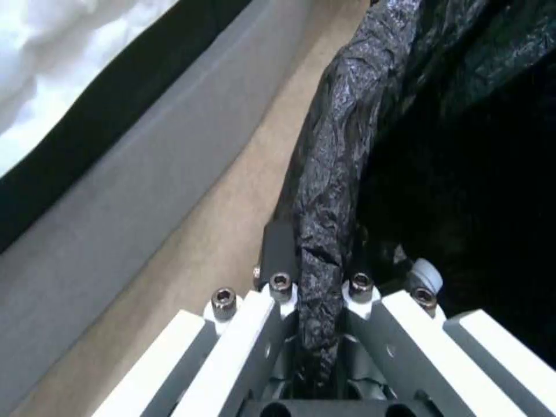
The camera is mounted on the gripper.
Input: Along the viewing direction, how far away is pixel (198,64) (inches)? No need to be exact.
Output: 20 in
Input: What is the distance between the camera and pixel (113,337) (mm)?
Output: 448 mm
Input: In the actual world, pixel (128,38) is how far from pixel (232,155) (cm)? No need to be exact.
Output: 31 cm
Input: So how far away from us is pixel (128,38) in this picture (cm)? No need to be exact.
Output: 33 cm
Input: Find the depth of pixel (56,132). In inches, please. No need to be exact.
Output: 12 in
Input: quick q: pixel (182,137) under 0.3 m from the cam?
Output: No
